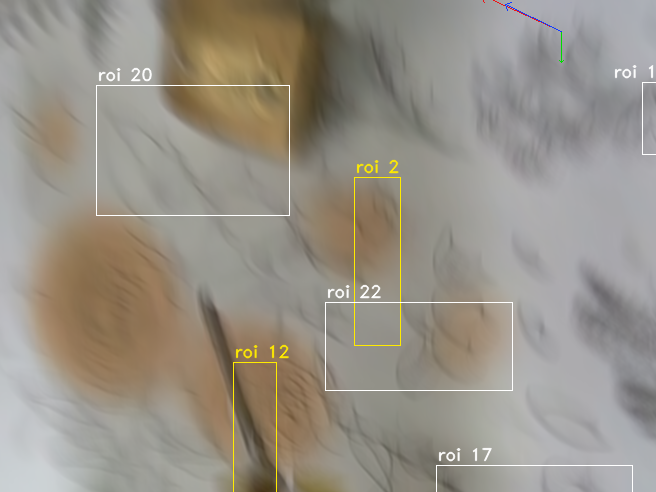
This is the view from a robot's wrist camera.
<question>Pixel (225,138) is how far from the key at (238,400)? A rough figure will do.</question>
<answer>2 inches</answer>
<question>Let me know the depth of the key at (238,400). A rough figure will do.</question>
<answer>5 inches</answer>
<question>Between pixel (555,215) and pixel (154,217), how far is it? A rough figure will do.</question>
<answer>3 inches</answer>
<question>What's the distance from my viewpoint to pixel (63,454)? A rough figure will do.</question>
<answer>6 inches</answer>
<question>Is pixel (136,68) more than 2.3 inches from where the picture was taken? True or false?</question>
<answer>true</answer>
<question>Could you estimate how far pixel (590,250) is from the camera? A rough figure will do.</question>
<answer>4 inches</answer>
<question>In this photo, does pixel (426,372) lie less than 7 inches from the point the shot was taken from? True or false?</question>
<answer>true</answer>
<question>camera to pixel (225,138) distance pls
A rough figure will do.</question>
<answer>5 inches</answer>
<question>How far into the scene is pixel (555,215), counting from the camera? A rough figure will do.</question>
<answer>5 inches</answer>
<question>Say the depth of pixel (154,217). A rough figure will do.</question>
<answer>6 inches</answer>
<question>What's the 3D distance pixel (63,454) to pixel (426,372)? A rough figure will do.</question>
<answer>3 inches</answer>
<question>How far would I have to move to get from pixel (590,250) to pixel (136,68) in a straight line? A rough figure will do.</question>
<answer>4 inches</answer>
